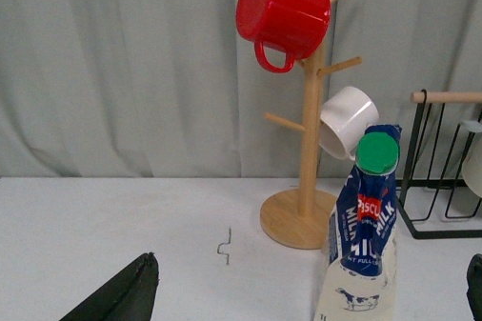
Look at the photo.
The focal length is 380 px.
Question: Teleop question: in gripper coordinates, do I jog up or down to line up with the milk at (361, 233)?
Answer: down

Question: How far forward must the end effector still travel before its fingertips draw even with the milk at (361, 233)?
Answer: about 156 millimetres

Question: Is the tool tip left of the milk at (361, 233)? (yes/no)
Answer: yes

